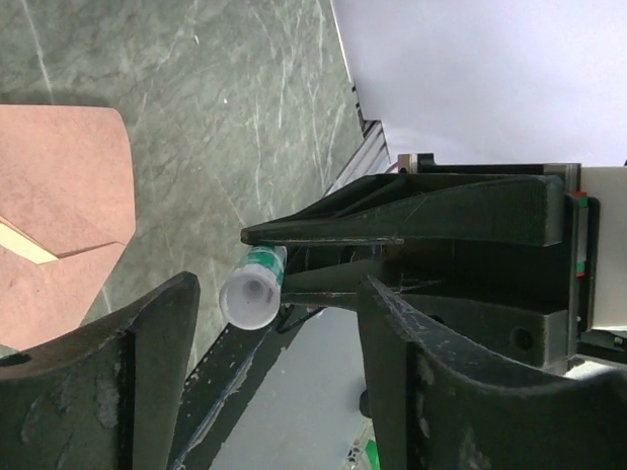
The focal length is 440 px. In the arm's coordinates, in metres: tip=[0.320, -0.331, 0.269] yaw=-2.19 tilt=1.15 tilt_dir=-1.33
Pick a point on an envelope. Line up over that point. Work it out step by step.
Envelope: pixel (0, 222)
Where the gripper would land: (271, 280)
Error right in the image ≈ 0.012 m (measured parallel to the ground, though from here the point appears left of the landing spot)
Error up in the image ≈ 0.001 m
Image right, in the arm's axes = (cos(yaw), sin(yaw)) = (cos(-2.19), sin(-2.19)) = (-0.580, -0.814)
Image up, in the arm's axes = (-sin(yaw), cos(yaw)) = (0.814, -0.580)
Move = error right · image right + error up · image up = 0.012 · (-0.580, -0.814) + 0.001 · (0.814, -0.580) = (-0.006, -0.010) m
Target = tip + move = (0.320, -0.331) + (-0.006, -0.010) = (0.314, -0.341) m
Length of the move = √((-0.006)² + (-0.010)²) = 0.012 m
Lined up already (within 0.02 m)? 0.012 < 0.02, so yes
